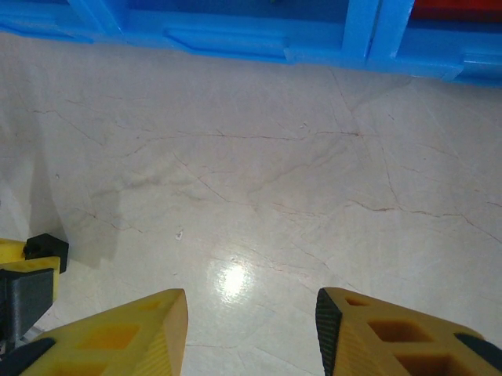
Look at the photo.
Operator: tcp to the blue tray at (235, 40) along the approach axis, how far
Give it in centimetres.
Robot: ~11.8 centimetres
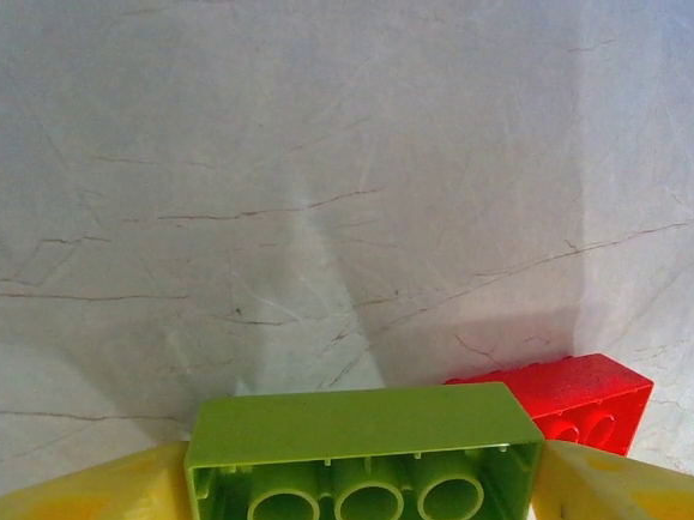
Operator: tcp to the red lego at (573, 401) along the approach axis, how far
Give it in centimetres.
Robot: ~2.9 centimetres
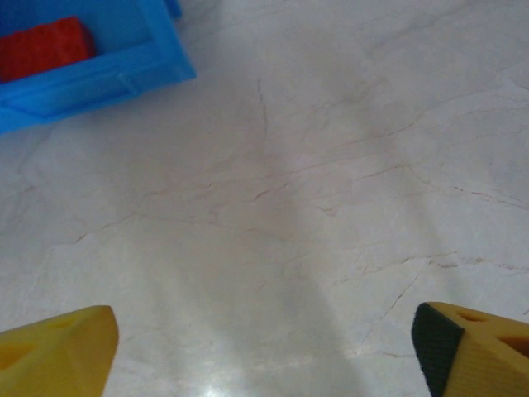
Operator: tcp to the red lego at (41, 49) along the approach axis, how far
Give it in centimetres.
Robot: ~17.9 centimetres
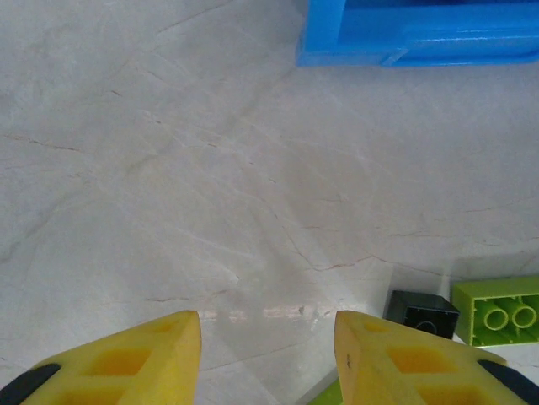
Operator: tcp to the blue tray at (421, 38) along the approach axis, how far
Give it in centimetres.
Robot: ~7.4 centimetres
